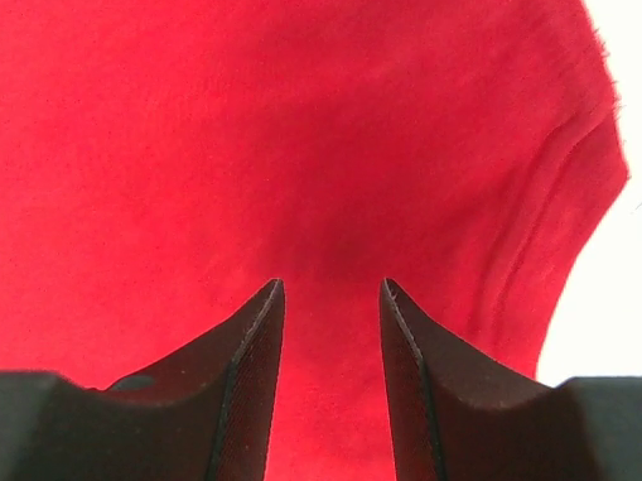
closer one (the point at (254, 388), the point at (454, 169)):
the point at (254, 388)
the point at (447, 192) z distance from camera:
149 millimetres
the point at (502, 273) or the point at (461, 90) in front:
the point at (461, 90)
